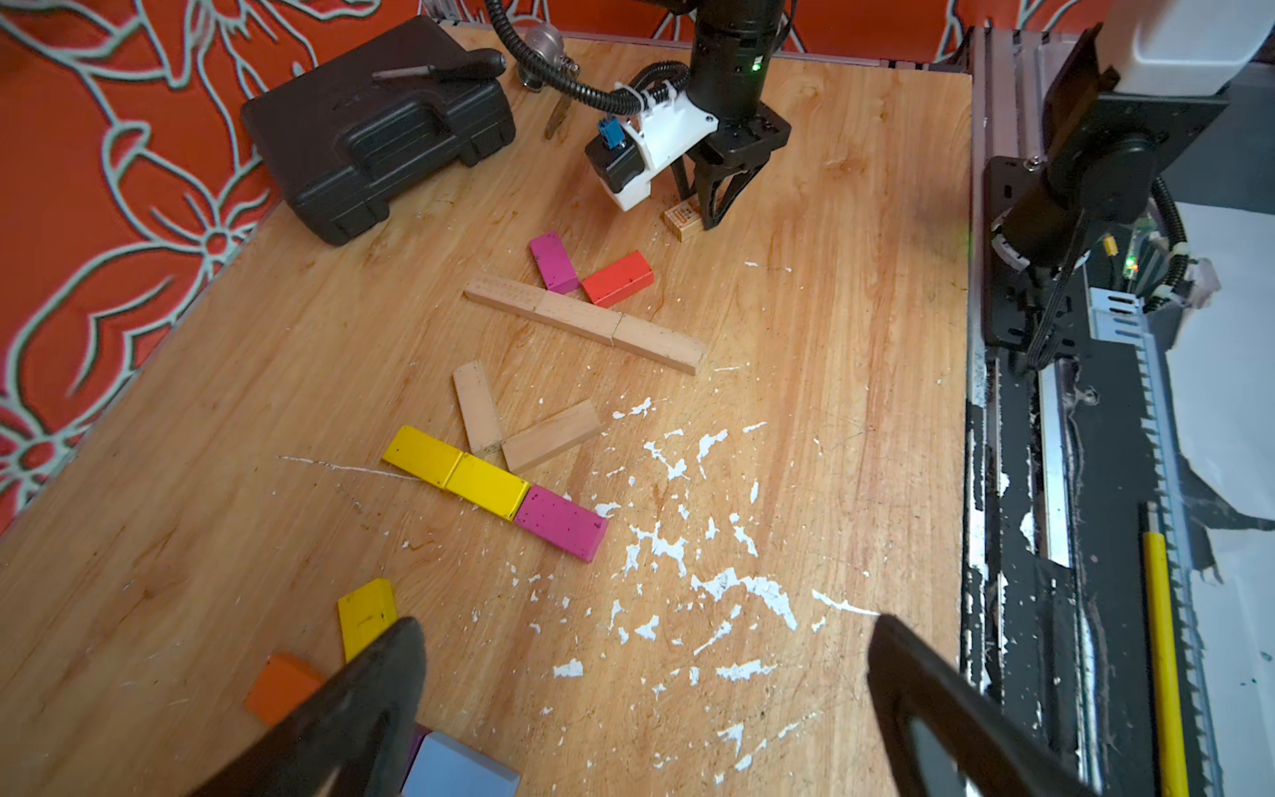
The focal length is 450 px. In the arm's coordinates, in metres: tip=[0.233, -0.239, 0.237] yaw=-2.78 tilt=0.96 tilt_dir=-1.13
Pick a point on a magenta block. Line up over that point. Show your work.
Magenta block: at (554, 263)
Spot straight below the gripper: (683, 637)
Gap right in the picture ~ -0.106 m
Gap up in the picture ~ 0.287 m
Picture right, in the arm's axes = (cos(yaw), sin(yaw)) = (cos(-2.78), sin(-2.78)) = (-0.935, -0.354)
Picture up, in the arm's axes = (-sin(yaw), cos(yaw)) = (0.354, -0.935)
Move = gap right * picture right + gap up * picture up = -0.106 * (-0.935, -0.354) + 0.287 * (0.354, -0.935) = (0.201, -0.231) m
Goal = tip + move = (0.233, -0.239) + (0.201, -0.231) = (0.434, -0.470) m
Distance to move = sqrt(0.201**2 + (-0.231)**2) = 0.306 m
Lined up before moving (within 0.02 m)? 0.306 >= 0.02, so no
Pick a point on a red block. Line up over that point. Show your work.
Red block: at (617, 277)
Spot straight below the gripper: (683, 637)
Gap right in the picture ~ -0.047 m
Gap up in the picture ~ 0.267 m
Picture right, in the arm's axes = (cos(yaw), sin(yaw)) = (cos(-2.78), sin(-2.78)) = (-0.935, -0.354)
Picture up, in the arm's axes = (-sin(yaw), cos(yaw)) = (0.354, -0.935)
Move = gap right * picture right + gap up * picture up = -0.047 * (-0.935, -0.354) + 0.267 * (0.354, -0.935) = (0.138, -0.233) m
Goal = tip + move = (0.233, -0.239) + (0.138, -0.233) = (0.371, -0.472) m
Distance to move = sqrt(0.138**2 + (-0.233)**2) = 0.271 m
Lined up before moving (within 0.02 m)? 0.271 >= 0.02, so no
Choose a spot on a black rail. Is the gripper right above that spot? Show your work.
Black rail: at (1022, 552)
Spot straight below the gripper: (683, 637)
Gap right in the picture ~ 0.224 m
Gap up in the picture ~ 0.046 m
Picture right, in the arm's axes = (cos(yaw), sin(yaw)) = (cos(-2.78), sin(-2.78)) = (-0.935, -0.354)
Picture up, in the arm's axes = (-sin(yaw), cos(yaw)) = (0.354, -0.935)
Move = gap right * picture right + gap up * picture up = 0.224 * (-0.935, -0.354) + 0.046 * (0.354, -0.935) = (-0.193, -0.122) m
Goal = tip + move = (0.233, -0.239) + (-0.193, -0.122) = (0.040, -0.361) m
Distance to move = sqrt((-0.193)**2 + (-0.122)**2) = 0.228 m
Lined up (within 0.02 m)? 0.228 >= 0.02, so no
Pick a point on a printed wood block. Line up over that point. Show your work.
Printed wood block: at (682, 221)
Spot straight below the gripper: (683, 637)
Gap right in the picture ~ 0.013 m
Gap up in the picture ~ 0.330 m
Picture right, in the arm's axes = (cos(yaw), sin(yaw)) = (cos(-2.78), sin(-2.78)) = (-0.935, -0.354)
Picture up, in the arm's axes = (-sin(yaw), cos(yaw)) = (0.354, -0.935)
Move = gap right * picture right + gap up * picture up = 0.013 * (-0.935, -0.354) + 0.330 * (0.354, -0.935) = (0.105, -0.313) m
Goal = tip + move = (0.233, -0.239) + (0.105, -0.313) = (0.338, -0.552) m
Distance to move = sqrt(0.105**2 + (-0.313)**2) = 0.330 m
Lined up before moving (within 0.02 m)? 0.330 >= 0.02, so no
